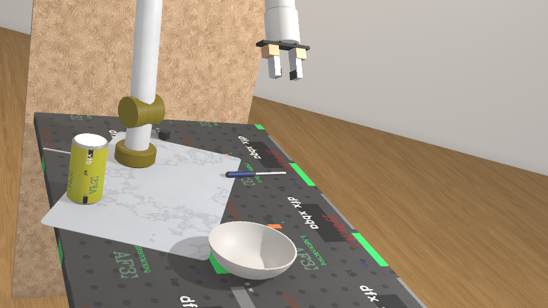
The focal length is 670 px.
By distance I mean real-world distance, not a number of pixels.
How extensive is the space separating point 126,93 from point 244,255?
777mm

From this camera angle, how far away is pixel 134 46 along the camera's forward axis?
4.557 feet

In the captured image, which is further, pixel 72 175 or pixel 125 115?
pixel 125 115

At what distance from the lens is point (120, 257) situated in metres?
1.132

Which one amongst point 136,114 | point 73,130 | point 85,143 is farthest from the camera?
point 73,130

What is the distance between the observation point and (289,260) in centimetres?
117.8

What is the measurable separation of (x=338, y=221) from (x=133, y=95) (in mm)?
512

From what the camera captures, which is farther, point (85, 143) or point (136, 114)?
point (136, 114)

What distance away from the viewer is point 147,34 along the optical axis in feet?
4.501

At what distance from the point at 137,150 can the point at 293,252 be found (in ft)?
1.526

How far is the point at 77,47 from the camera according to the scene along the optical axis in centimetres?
171.6

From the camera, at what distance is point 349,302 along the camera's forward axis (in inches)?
45.34

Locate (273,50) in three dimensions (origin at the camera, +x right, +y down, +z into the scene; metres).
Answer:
(-0.002, -0.179, 1.155)

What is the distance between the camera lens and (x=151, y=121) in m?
1.441

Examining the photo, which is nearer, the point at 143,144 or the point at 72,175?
the point at 72,175

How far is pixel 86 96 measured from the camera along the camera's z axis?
178.0cm

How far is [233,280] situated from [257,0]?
37.45 inches

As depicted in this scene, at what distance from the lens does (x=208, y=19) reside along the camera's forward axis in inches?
71.41

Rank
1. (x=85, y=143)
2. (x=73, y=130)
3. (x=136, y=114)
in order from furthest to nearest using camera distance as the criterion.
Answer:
(x=73, y=130)
(x=136, y=114)
(x=85, y=143)

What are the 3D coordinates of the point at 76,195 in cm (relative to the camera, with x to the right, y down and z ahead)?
(-37.0, 7.7, 125.5)

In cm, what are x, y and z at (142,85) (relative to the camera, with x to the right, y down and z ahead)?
(-27.5, -14.3, 140.5)

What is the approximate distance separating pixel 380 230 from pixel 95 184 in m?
1.813

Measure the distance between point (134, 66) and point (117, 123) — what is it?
30.7cm
